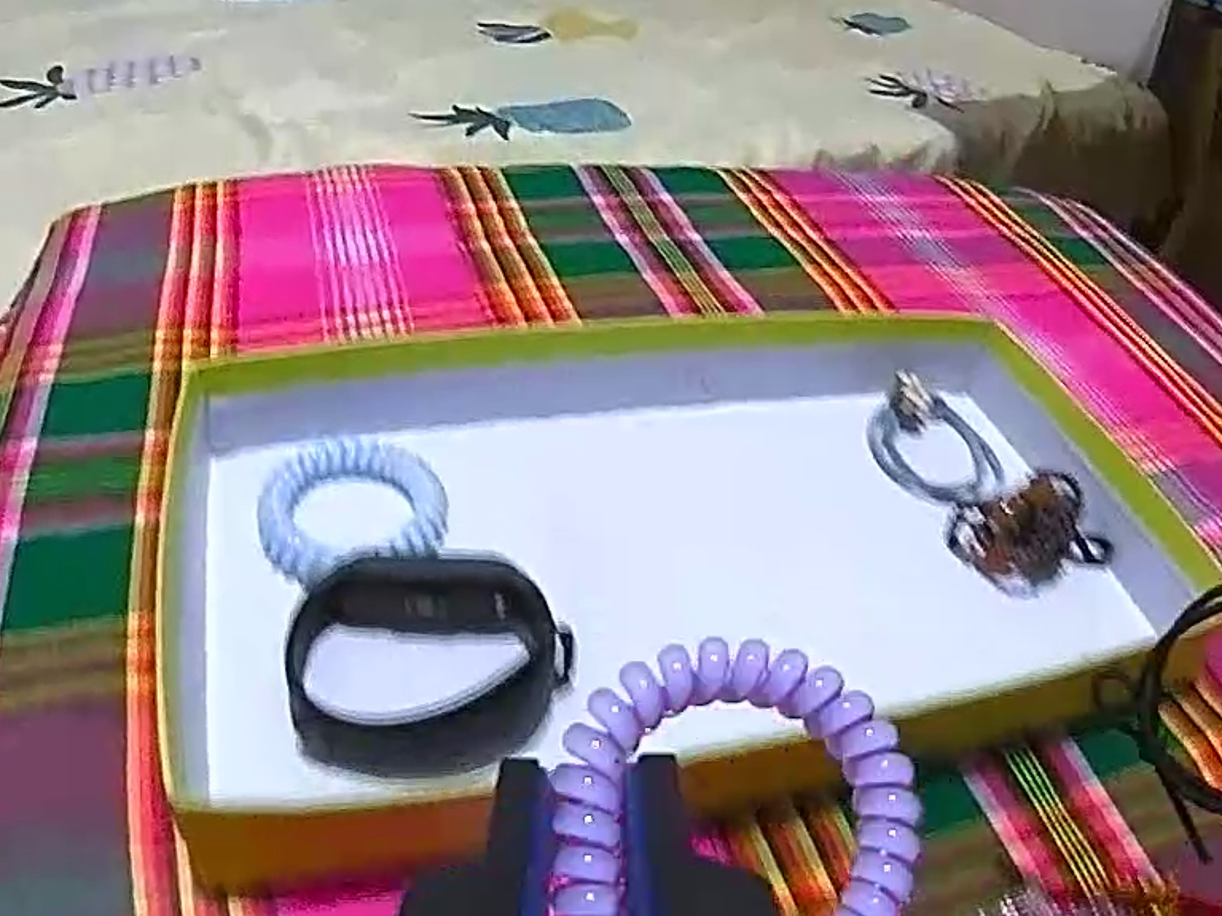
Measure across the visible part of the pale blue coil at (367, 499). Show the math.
Physical size ≈ 5.3 cm
Edges: (258, 528), (438, 481)
Size in the image = √((438 - 258)² + (528 - 481)²) = 186 px
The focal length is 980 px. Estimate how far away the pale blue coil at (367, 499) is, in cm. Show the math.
Distance = focal length · physical size / size in the image = 980 · 5.3 / 186 = 27.9 cm
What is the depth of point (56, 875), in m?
0.180
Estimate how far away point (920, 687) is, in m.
0.245
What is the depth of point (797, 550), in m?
0.279
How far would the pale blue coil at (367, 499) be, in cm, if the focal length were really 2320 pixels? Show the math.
Distance = focal length · physical size / size in the image = 2320 · 5.3 / 186 = 66.1 cm
